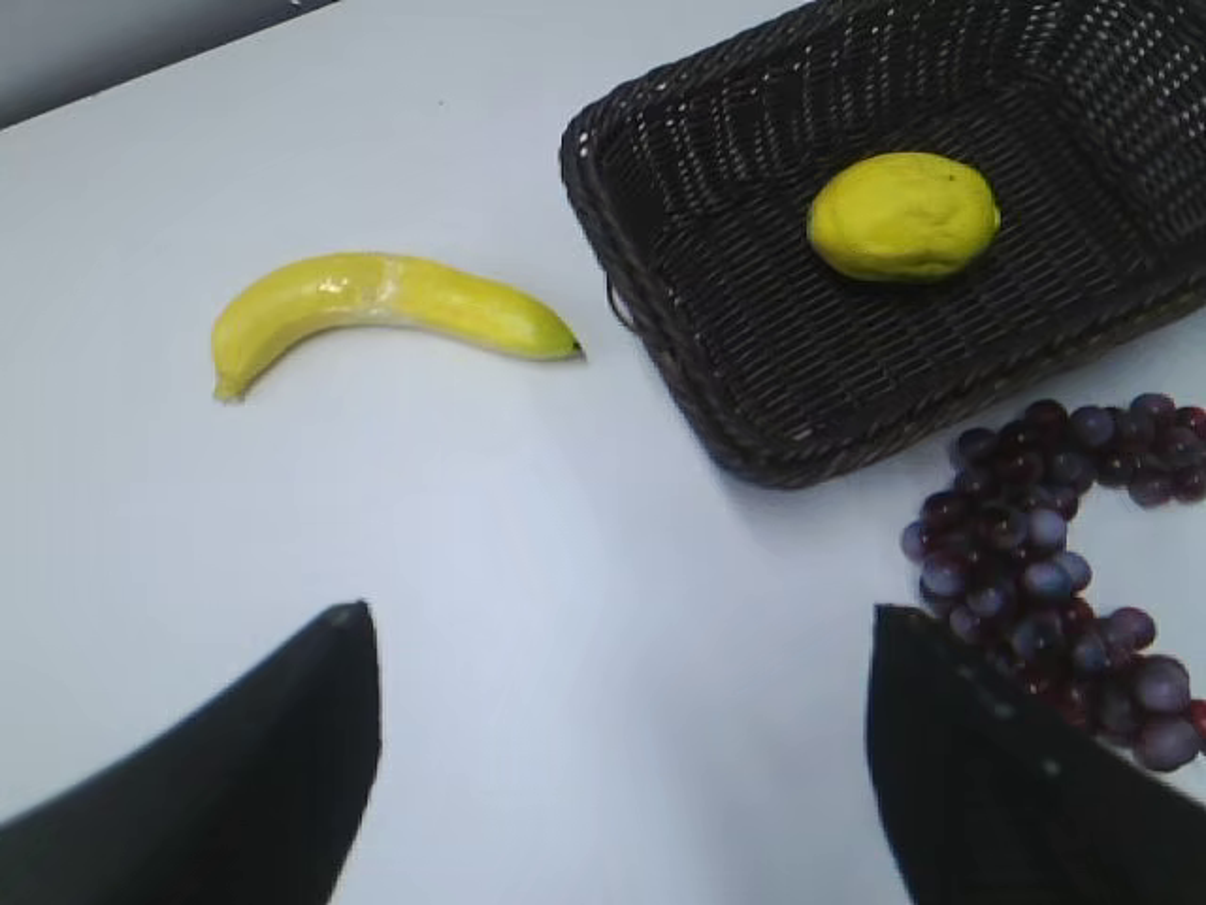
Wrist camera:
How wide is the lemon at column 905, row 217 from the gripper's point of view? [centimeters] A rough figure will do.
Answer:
Maybe 6 cm.
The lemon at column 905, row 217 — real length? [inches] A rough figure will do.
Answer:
Roughly 3 in at its longest.
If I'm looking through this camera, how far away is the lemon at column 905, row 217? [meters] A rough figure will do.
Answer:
It's roughly 0.43 m from the lens.
